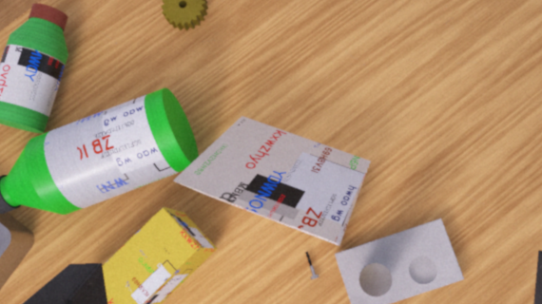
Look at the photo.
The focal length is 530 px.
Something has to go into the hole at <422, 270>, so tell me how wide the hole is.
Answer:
Approximately 2.2 cm
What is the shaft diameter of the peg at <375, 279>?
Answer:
Approximately 2.2 cm
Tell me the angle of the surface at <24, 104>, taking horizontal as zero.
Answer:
Approximately 44 degrees
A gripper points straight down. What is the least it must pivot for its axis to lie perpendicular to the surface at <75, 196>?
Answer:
Approximately 59 degrees
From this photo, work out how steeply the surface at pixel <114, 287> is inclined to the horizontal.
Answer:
Approximately 0 degrees
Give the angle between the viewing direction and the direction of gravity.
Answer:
Approximately 15 degrees
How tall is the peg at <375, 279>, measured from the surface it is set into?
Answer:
Approximately 6.7 cm
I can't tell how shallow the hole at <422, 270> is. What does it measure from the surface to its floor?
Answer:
Approximately 0.5 cm
